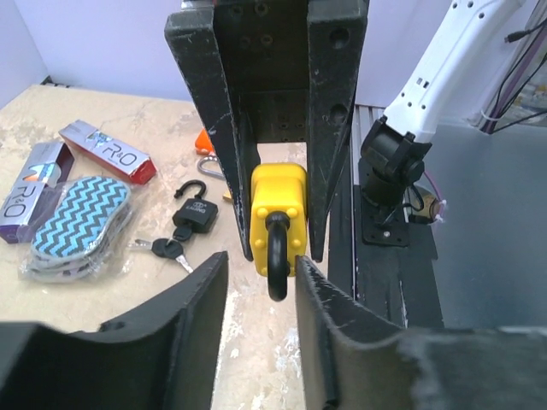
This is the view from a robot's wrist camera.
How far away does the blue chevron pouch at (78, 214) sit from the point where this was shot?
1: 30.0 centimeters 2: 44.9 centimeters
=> 2
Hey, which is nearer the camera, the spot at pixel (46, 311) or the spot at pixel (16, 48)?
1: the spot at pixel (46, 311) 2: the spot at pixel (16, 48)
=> 1
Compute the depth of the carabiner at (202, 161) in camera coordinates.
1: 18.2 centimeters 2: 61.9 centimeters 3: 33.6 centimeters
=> 2
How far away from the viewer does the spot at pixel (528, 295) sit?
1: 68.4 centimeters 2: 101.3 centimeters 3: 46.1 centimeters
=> 3
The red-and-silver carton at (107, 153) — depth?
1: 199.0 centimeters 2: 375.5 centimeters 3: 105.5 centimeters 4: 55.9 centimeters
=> 4
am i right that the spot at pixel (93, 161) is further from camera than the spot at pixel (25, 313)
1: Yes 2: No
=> 1
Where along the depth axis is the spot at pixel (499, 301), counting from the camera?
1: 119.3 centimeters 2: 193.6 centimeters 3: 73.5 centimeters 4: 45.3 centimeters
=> 4
